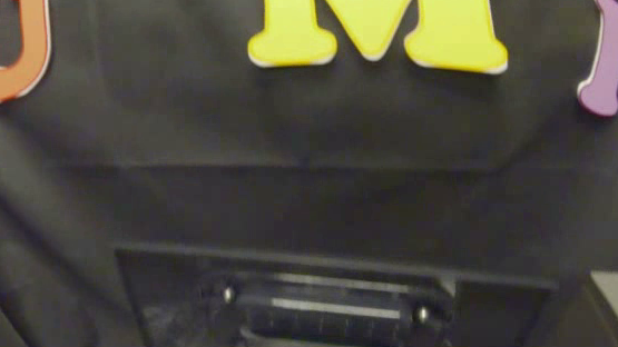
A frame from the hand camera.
Please tell me the depth of the black cloth wall located at (166, 164) as seen from the camera. Answer in a sentence.

The distance from the camera to the black cloth wall located at (166, 164) comes out to 534 millimeters.

the depth at point (448, 241)? Answer in a sentence.

The camera is separated from point (448, 241) by 582 millimeters.

Point (307, 215): less than 900 millimeters from camera? Write 1 for yes and 0 for no.

1

Between point (87, 85) and point (558, 254), which is nearer the lens? Answer in a sentence.

The nearer to the camera, of point (558, 254) and point (87, 85), is point (87, 85).

At what distance from the camera does point (5, 236) appear? Answer in a sentence.

Point (5, 236) appears at a camera distance of 591 millimeters.

Checking: how far is point (451, 200) from my camera right now? Answer in a sentence.

The distance from the camera to point (451, 200) comes out to 547 millimeters.

